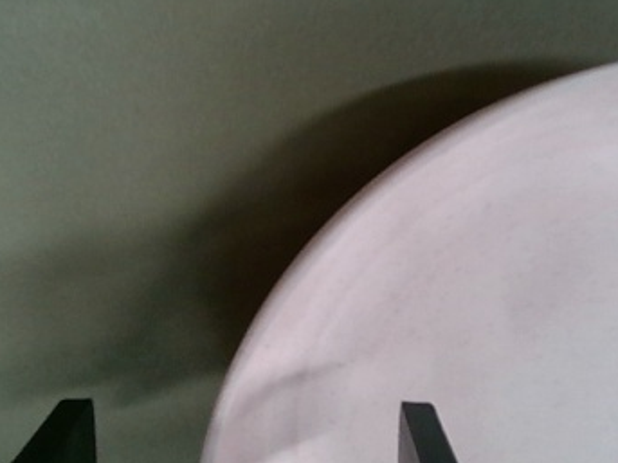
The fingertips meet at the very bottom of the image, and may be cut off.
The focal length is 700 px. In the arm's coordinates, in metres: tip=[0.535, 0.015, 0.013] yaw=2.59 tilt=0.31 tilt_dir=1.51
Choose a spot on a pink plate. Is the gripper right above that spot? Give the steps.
Pink plate: pixel (609, 271)
Spot straight below the gripper: (244, 457)
Gap right in the image ≈ 0.097 m
Gap up in the image ≈ 0.034 m
Image right, in the arm's axes = (cos(yaw), sin(yaw)) = (cos(2.59), sin(2.59)) = (-0.852, 0.524)
Image up, in the arm's axes = (-sin(yaw), cos(yaw)) = (-0.524, -0.852)
Move = gap right · image right + gap up · image up = 0.097 · (-0.852, 0.524) + 0.034 · (-0.524, -0.852) = (-0.100, 0.022) m
New position = tip + move = (0.535, 0.015) + (-0.100, 0.022) = (0.435, 0.037) m
Distance to move = √((-0.100)² + 0.022²) = 0.102 m
Lined up (within 0.02 m)? 0.102 ≥ 0.02, so no
